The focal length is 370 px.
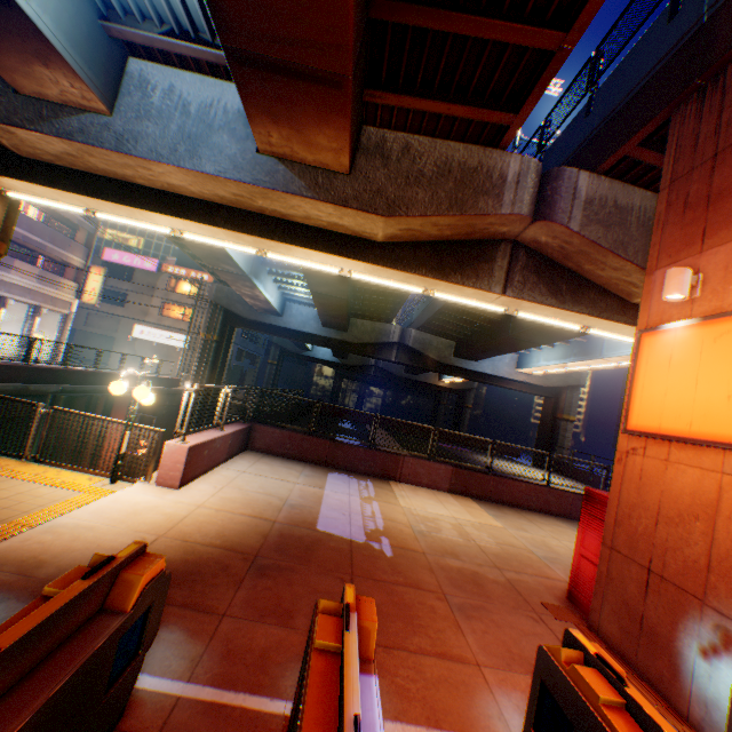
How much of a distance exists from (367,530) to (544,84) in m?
9.39

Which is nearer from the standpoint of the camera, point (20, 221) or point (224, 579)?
point (224, 579)

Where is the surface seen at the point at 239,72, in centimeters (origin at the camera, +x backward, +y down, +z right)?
(-623, -499, -215)

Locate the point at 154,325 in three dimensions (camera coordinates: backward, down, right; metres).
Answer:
(-41.31, -4.58, -23.82)

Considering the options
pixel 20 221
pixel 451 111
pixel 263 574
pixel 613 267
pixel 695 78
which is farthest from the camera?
pixel 20 221

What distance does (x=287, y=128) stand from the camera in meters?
7.36

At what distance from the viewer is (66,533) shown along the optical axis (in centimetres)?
510

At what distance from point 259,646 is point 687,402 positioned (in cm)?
587

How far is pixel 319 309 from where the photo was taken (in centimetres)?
2408

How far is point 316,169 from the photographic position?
8305 millimetres

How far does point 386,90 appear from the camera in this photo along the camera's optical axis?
7668 millimetres

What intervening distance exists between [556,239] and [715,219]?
13.4 ft

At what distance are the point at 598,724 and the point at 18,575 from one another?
5607 mm

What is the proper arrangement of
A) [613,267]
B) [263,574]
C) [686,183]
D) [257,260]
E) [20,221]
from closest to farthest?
1. [263,574]
2. [686,183]
3. [613,267]
4. [257,260]
5. [20,221]

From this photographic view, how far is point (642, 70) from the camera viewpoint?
7.66 meters

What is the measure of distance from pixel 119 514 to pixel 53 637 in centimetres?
465

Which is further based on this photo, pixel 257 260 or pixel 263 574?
pixel 257 260

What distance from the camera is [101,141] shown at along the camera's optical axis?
26.5 feet

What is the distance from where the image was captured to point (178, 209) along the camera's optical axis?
9516 mm

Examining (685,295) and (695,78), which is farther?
(695,78)

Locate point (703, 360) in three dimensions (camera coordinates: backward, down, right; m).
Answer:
(-4.62, -0.07, 4.27)

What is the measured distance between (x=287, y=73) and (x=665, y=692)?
33.2ft

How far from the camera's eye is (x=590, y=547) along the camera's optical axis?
20.6 ft
